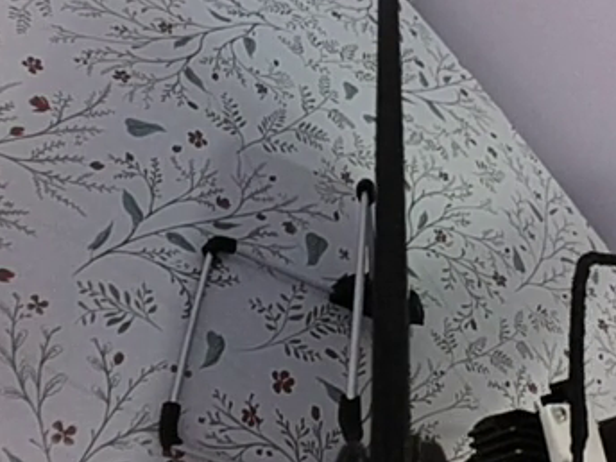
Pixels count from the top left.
**Question:** The spot at [267, 376] or the spot at [235, 172]: which one is nearer the camera?
**Answer:** spot at [267, 376]

**Question:** The spot at [244, 90] is how far from the camera? [cm]
**Answer:** 53.6

**Question:** Do you think the spot at [221, 120] or the spot at [590, 45] is closer to the camera?
**Answer:** spot at [221, 120]

